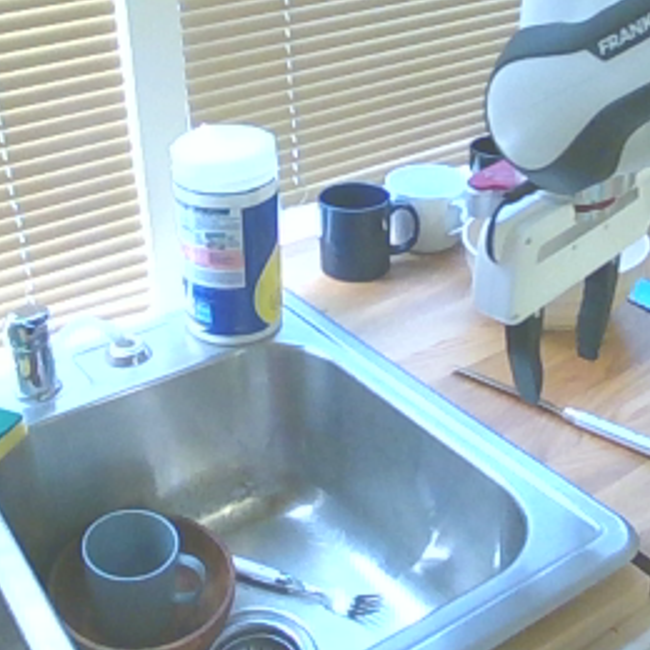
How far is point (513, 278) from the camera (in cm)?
67.9
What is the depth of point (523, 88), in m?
0.559
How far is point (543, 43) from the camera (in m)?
0.552
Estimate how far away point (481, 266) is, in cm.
69.3
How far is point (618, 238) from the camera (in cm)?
76.8
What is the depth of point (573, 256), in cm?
72.7
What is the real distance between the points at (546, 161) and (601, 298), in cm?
27.8
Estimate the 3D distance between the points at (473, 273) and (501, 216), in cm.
5.0
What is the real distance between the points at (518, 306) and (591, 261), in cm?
9.3
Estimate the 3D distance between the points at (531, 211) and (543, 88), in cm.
16.0
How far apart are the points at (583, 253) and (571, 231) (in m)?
0.028
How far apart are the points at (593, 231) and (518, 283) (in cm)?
9.6
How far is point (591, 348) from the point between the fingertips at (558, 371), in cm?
4.1
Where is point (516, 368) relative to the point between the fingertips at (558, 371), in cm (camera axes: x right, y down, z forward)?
-4.4, -0.8, -3.7
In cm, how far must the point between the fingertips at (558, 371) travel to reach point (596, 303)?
6.3
